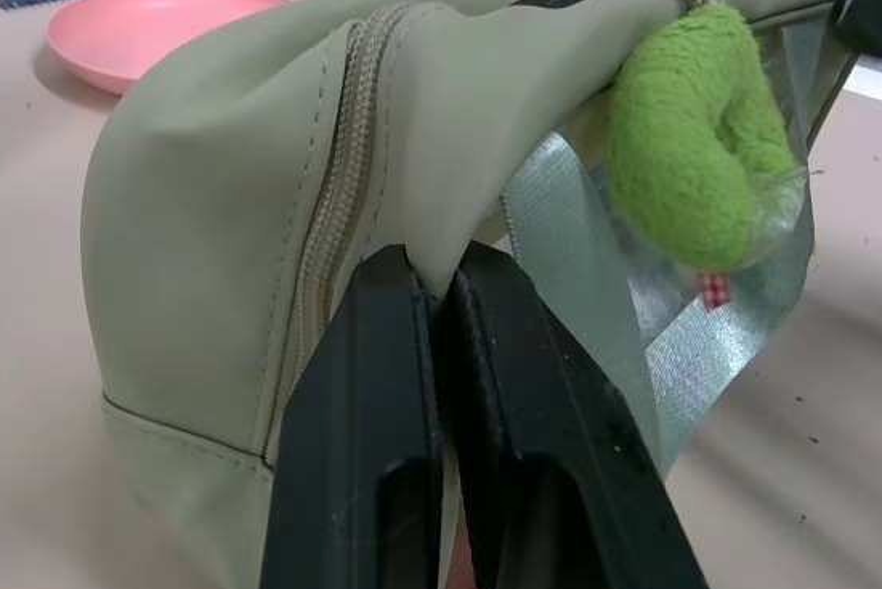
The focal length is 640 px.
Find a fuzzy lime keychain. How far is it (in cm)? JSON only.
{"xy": [708, 178], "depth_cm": 10.5}
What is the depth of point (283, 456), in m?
0.062
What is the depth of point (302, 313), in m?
0.118
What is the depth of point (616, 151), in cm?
11.2
